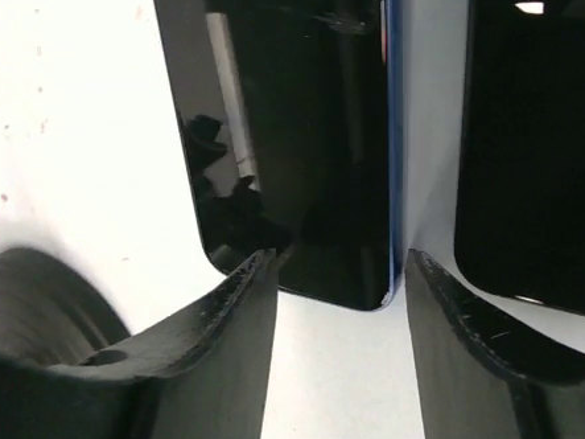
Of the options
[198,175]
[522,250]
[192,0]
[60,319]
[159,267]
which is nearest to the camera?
[522,250]

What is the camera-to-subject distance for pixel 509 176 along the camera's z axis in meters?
0.117

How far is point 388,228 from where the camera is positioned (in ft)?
0.460

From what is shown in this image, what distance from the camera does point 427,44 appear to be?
120 mm

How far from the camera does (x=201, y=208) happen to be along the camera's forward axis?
0.581 ft

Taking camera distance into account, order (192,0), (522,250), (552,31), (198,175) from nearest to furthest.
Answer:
(552,31)
(522,250)
(192,0)
(198,175)

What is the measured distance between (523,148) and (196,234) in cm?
12.1

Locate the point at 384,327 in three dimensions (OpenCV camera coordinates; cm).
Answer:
(3.0, 3.5, 16.5)

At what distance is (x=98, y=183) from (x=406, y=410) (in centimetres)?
14.4

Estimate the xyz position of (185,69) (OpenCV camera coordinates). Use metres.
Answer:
(-0.032, -0.045, 0.156)

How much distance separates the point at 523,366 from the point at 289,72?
0.094 metres

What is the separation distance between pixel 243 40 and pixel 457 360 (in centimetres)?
9.7

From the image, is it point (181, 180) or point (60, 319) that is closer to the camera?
point (181, 180)

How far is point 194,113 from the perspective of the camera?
16.1 cm

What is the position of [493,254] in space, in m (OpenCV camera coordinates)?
(0.051, 0.009, 0.128)

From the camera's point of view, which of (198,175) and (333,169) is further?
(198,175)

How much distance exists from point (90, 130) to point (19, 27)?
0.044 metres

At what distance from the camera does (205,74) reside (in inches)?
5.97

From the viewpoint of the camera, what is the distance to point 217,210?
17.3 cm

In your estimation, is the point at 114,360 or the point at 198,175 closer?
the point at 114,360

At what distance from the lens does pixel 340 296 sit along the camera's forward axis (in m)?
0.160

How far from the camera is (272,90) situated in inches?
5.48

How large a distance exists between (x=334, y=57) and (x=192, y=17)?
47mm
